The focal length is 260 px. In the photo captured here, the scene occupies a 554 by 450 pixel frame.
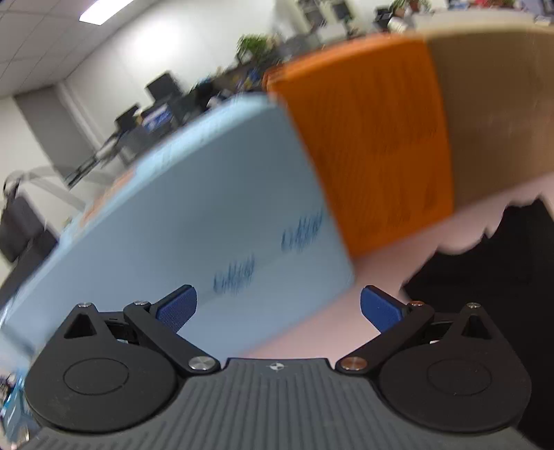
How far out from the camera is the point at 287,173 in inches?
9.44

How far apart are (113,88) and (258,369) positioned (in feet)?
14.03

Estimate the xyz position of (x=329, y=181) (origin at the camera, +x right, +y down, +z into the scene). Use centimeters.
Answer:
(6.2, -5.8, 31.2)

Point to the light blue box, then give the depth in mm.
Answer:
(207, 215), 238 mm

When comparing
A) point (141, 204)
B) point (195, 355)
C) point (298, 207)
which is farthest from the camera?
point (298, 207)

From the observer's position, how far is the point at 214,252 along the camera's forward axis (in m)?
0.26

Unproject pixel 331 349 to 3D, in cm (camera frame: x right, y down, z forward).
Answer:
(6.6, 15.4, 29.5)

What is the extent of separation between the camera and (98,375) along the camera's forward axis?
0.146ft

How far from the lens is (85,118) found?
9.557 feet

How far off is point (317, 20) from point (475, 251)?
11.867 ft

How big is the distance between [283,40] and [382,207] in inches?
139.22

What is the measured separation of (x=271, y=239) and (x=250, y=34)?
369.9 cm

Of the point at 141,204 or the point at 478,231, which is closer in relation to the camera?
the point at 141,204

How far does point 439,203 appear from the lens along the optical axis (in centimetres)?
33.7

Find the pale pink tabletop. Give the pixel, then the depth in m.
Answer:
(311,332), 0.326 m

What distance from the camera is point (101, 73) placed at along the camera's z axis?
263.8 centimetres

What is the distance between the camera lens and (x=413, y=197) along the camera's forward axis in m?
0.33

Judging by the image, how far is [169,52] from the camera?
2745 mm

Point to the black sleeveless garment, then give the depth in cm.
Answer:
(491,277), 24.4 cm

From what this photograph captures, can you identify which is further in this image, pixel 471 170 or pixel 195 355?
pixel 471 170
